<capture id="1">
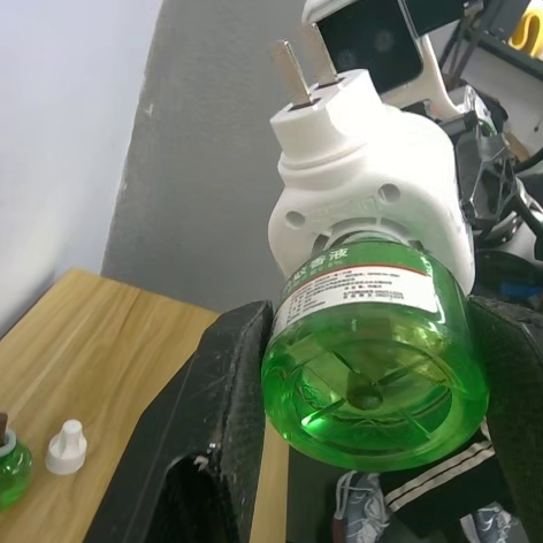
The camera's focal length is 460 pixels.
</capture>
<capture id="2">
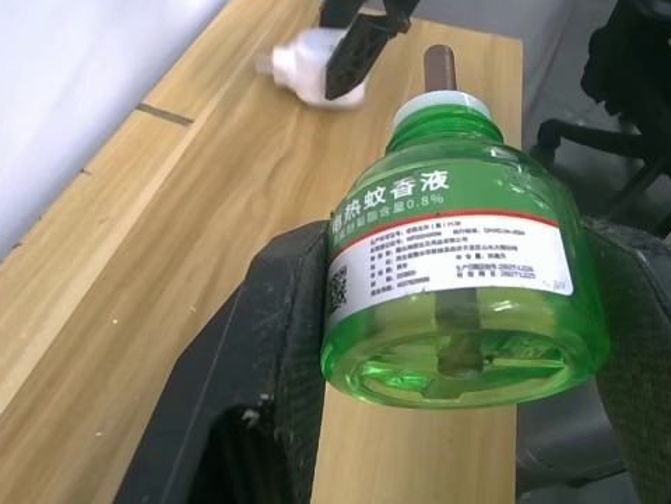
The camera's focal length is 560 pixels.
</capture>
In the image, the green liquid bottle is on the right.
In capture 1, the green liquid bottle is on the right.
